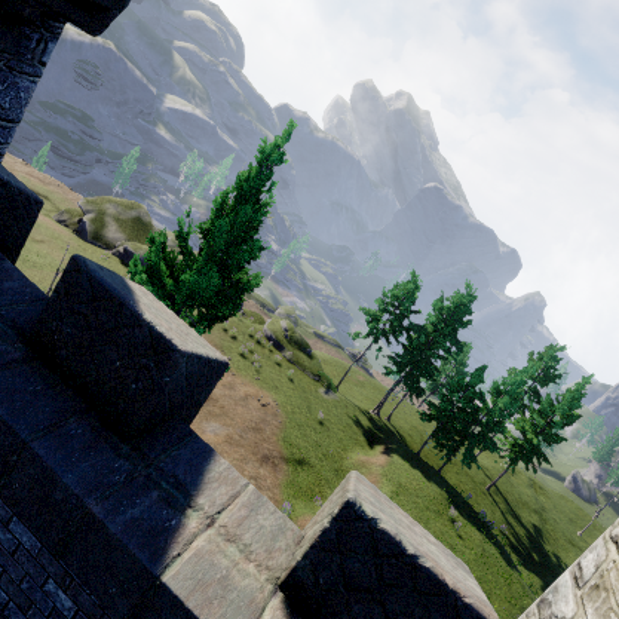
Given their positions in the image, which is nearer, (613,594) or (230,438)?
(613,594)

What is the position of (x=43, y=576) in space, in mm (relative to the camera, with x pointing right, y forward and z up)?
(-1929, 3803, -1928)

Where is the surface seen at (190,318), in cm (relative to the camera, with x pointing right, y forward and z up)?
(-266, 1104, -14)

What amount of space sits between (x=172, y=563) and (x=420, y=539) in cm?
190

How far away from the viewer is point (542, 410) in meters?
38.9

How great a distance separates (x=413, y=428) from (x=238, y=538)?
42.5 meters

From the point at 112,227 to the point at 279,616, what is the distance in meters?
49.5

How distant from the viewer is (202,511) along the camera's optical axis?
405 cm

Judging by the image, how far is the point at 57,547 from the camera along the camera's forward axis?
371cm

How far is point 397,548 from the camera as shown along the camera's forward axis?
11.4ft

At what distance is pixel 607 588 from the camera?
479cm

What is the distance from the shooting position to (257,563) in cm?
394

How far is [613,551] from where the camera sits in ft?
16.5

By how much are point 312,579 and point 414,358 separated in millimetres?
35387

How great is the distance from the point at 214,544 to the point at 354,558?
108 cm

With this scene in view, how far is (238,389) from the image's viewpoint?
33.2 m

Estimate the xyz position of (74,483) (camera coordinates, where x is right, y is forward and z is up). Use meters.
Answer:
(-1.66, 3.62, -1.21)

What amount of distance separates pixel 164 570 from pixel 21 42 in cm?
732

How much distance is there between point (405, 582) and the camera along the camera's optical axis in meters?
3.48

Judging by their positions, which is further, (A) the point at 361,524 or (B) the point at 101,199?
(B) the point at 101,199

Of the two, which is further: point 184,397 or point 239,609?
point 184,397

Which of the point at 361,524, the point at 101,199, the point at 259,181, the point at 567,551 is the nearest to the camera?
the point at 361,524

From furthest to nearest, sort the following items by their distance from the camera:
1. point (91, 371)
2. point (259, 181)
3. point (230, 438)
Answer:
point (230, 438), point (259, 181), point (91, 371)
